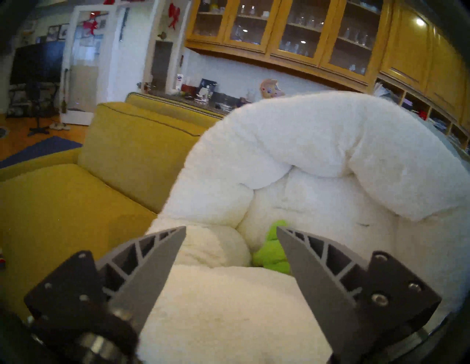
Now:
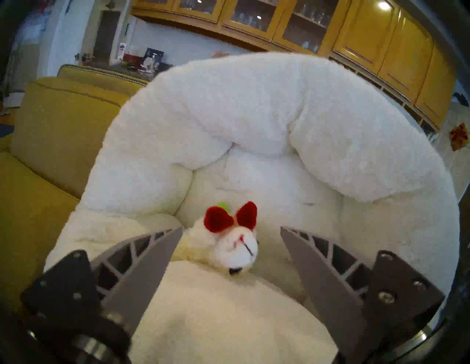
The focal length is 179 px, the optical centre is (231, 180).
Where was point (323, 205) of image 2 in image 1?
[378, 227]
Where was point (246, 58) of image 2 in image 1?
[310, 97]
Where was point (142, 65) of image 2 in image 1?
[198, 94]
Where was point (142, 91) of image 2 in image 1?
[219, 123]
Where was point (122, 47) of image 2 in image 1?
[179, 78]
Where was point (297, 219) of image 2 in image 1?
[353, 240]
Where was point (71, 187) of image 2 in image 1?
[142, 199]
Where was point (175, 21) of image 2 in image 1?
[226, 53]
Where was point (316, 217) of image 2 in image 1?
[371, 238]
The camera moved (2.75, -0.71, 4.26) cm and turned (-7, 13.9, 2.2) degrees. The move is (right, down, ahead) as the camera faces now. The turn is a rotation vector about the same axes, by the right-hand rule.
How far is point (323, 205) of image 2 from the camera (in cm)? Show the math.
In image 1: (378, 227)
Lens distortion: too large to triangulate
Estimated depth: about 28.6 cm
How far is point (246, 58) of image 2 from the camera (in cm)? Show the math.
In image 1: (310, 97)
Lens distortion: too large to triangulate
Estimated depth: about 17.9 cm
